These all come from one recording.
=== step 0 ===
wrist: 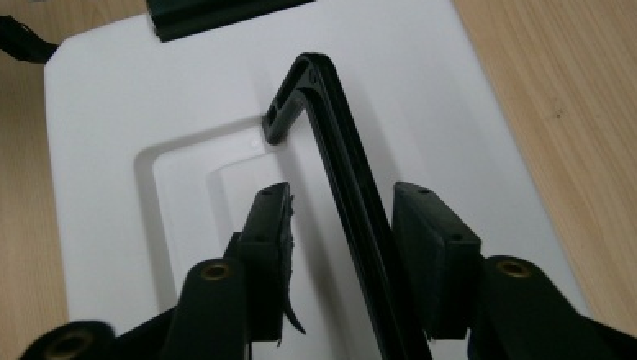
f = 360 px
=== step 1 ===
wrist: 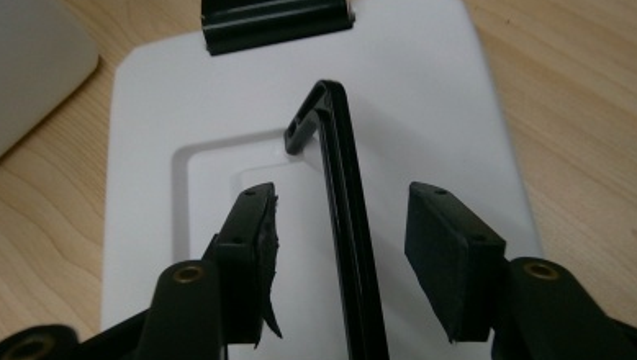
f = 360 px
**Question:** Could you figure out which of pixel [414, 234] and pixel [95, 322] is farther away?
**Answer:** pixel [95, 322]

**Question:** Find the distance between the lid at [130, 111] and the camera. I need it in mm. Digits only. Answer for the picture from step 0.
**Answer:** 160

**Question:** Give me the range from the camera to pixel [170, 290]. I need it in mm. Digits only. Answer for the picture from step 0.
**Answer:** 138

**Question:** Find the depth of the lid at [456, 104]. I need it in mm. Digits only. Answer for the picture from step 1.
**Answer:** 147

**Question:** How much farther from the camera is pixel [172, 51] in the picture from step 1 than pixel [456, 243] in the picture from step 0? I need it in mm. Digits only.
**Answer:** 102

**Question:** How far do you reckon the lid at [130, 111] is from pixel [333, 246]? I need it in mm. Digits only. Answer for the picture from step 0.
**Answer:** 110

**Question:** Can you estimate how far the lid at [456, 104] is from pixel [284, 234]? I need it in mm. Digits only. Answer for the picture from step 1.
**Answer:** 89

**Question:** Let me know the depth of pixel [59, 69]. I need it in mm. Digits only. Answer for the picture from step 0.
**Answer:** 166

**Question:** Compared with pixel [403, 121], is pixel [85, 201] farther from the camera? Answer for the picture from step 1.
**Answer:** yes

